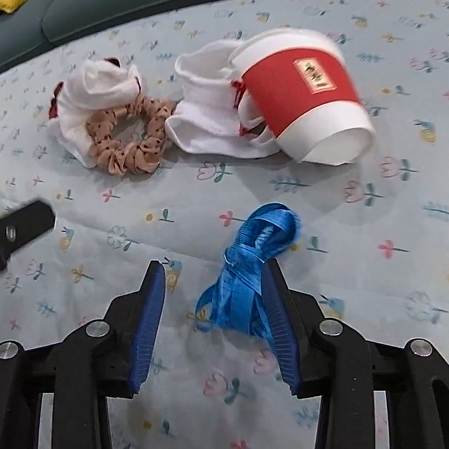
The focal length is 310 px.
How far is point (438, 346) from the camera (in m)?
0.117
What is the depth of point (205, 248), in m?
0.186
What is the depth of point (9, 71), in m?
0.436
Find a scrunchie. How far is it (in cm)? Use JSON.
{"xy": [141, 156], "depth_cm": 21.6}
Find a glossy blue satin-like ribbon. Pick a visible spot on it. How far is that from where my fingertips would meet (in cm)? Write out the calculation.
Where the fingertips would meet: pixel (215, 279), depth ≈ 12.9 cm
Glossy blue satin-like ribbon: pixel (234, 300), depth ≈ 14.2 cm
Forward = object depth − fingertip depth = 14.2 − 12.9 = 1.3 cm
Right of the fingertips ≈ 0.9 cm
Down from the fingertips ≈ 1.5 cm
Total distance = √(forward² + right² + down²) = √(1.3² + 0.9² + 1.5²) = 2.2 cm
